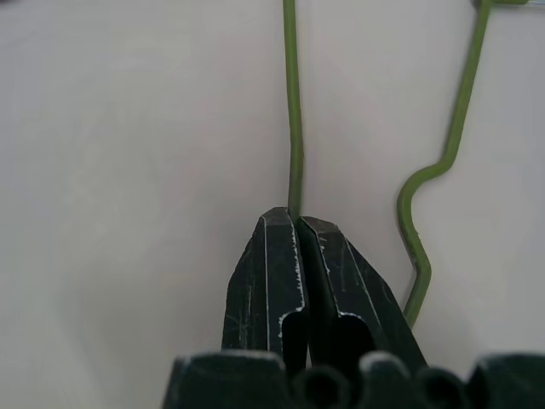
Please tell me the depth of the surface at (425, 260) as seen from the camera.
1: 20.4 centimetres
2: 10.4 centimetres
2
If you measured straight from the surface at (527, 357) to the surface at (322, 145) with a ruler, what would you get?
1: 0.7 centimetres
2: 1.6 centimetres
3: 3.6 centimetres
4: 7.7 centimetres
4
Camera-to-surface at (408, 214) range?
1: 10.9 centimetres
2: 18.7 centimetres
1
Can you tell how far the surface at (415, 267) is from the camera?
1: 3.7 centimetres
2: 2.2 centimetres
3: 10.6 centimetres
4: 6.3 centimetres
3
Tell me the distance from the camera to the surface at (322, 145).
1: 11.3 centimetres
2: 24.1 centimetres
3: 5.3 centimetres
1
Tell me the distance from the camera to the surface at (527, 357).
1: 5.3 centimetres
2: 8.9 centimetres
1
